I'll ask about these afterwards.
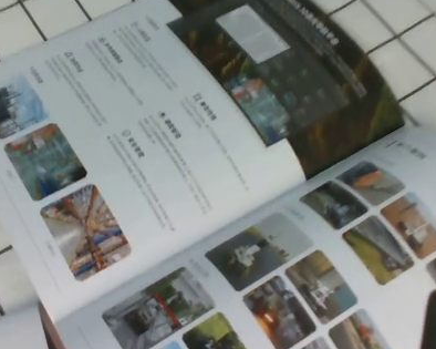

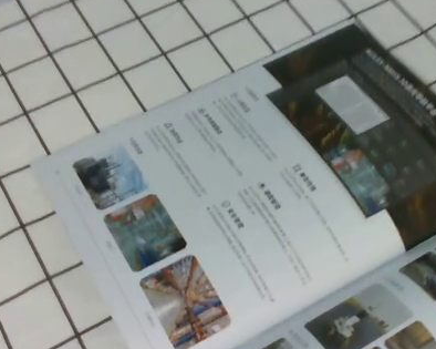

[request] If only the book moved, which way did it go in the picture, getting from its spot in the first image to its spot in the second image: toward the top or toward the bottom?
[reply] Toward the bottom.
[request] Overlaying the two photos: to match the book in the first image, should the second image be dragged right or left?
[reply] Left.
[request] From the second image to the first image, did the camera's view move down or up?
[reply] Down.
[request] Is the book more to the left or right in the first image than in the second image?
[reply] Left.
